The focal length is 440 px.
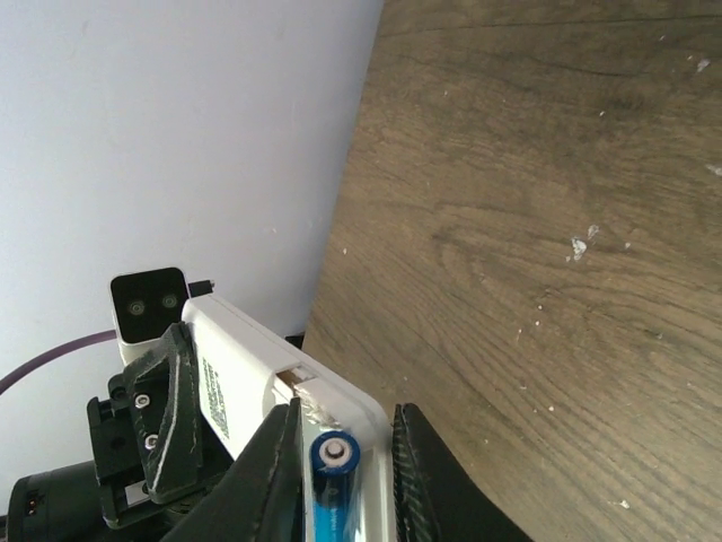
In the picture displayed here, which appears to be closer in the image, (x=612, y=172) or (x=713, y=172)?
(x=713, y=172)

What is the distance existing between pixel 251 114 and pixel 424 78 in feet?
0.756

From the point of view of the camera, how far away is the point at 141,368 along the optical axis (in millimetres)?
205

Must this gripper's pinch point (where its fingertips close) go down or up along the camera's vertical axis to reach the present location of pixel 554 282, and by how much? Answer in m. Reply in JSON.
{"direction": "up", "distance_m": 0.026}

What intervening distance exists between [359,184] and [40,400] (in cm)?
52.1

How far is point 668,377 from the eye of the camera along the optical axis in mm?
251

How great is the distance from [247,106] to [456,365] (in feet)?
1.305

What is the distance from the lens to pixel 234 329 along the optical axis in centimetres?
14.9

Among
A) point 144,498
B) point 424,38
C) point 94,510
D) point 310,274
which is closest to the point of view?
point 144,498

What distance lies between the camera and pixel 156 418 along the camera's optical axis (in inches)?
8.08

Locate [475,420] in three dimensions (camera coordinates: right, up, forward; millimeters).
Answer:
(100, -128, 374)

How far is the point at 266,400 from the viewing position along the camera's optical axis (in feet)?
0.390

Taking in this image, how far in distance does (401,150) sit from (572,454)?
325mm

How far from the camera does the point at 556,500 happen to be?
30.8 centimetres

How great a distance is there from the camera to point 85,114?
47.4 cm

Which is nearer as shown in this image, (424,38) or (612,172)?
(612,172)

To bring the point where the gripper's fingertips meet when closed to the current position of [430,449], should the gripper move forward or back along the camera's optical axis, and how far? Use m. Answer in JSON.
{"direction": "back", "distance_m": 0.025}

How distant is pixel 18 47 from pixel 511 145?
47.6 centimetres

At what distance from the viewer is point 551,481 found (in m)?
0.312

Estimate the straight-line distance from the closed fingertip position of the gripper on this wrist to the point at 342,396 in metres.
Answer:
0.011

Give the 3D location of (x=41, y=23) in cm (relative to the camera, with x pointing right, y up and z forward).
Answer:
(-31.0, 24.2, 42.6)

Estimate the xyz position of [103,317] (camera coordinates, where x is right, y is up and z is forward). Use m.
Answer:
(-0.340, -0.062, 0.582)

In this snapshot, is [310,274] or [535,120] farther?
[310,274]

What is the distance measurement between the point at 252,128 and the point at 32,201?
0.263 m

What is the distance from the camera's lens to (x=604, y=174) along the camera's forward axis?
0.287 meters

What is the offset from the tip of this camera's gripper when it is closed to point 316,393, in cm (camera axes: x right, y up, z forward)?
(-1.2, 0.5, 1.2)

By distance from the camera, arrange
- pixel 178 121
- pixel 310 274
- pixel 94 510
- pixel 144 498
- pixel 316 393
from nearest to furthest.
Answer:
pixel 316 393 < pixel 144 498 < pixel 94 510 < pixel 178 121 < pixel 310 274
